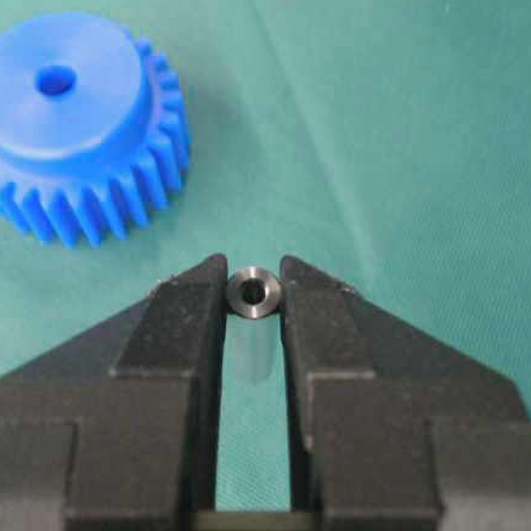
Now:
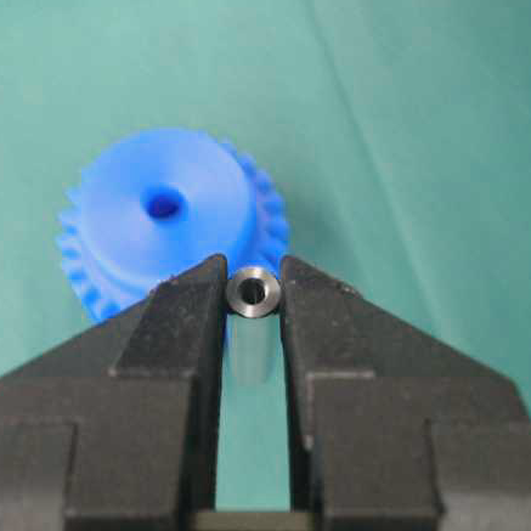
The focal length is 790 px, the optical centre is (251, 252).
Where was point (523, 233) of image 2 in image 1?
[421, 107]
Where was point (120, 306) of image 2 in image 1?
[20, 186]
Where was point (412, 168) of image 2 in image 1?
[313, 52]
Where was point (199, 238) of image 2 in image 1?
[92, 112]
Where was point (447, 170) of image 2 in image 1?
[348, 52]
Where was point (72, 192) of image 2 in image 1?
out of view
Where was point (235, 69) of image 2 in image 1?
out of view
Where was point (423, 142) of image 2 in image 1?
[324, 27]
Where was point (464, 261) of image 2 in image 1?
[364, 136]
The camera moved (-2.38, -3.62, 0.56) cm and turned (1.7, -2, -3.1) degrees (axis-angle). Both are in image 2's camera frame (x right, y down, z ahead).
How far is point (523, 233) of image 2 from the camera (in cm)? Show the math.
Same point in image 1: (421, 107)
Lens distortion: small
With the camera's turn undone = (421, 107) rotated by (-1.7, 2, 3.1) degrees = (456, 140)
Parallax in y = 140 - 233 = -93 px
Pixels from centre = 140 - 252 = -112 px
Depth = (focal length * move down - pixels from centre * move ahead) / parallax = (790 * (-3.62) - (-112) * 0.56) / (-93) = (-2859.8 - (-62.72)) / (-93) = -2797.08 / (-93) = 30.1 cm
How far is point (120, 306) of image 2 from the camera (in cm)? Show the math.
Same point in image 1: (20, 186)
Lens distortion: small
With the camera's turn undone = (20, 186) rotated by (-1.7, 2, 3.1) degrees = (53, 199)
Parallax in y = 199 - 306 = -107 px
Pixels from centre = 199 - 252 = -53 px
Depth = (focal length * move down - pixels from centre * move ahead) / parallax = (790 * (-3.62) - (-53) * 0.56) / (-107) = (-2859.8 - (-29.68)) / (-107) = -2830.12 / (-107) = 26.4 cm
